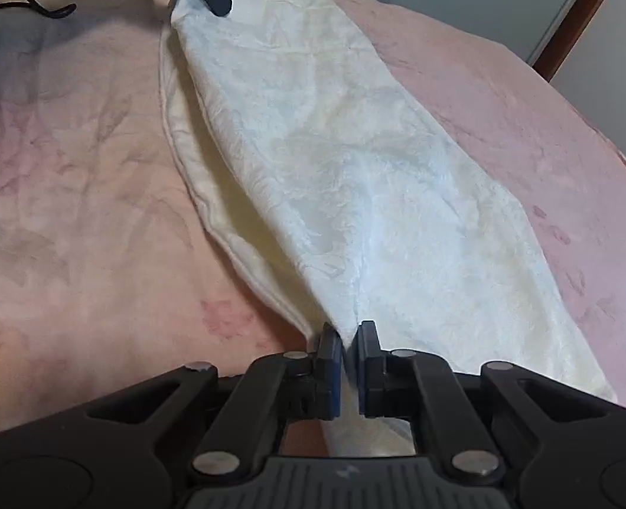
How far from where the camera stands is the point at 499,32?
1.221 m

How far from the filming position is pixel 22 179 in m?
0.206

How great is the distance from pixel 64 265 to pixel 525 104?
0.569 m

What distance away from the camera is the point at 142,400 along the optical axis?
0.080 metres

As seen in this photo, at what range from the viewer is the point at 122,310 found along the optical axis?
18.8 cm

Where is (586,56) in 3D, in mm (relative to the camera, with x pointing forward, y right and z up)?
(1238, 970, 705)

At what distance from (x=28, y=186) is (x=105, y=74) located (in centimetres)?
11.7

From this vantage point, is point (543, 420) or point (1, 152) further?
point (1, 152)

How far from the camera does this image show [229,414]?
74 mm

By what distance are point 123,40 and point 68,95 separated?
0.086 metres

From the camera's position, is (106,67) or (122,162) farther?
(106,67)

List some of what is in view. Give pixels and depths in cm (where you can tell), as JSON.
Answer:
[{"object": "cream-white pants", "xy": [340, 166]}, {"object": "pink bed cover", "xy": [56, 189], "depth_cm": 21.2}]

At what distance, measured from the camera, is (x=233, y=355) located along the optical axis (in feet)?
0.641

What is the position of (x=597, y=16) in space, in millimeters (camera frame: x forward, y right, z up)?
(1154, 999, 847)

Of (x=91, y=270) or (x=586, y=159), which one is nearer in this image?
(x=91, y=270)

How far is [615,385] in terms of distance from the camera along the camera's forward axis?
0.933 ft

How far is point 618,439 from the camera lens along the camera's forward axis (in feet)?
0.177

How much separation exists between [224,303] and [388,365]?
0.124 meters
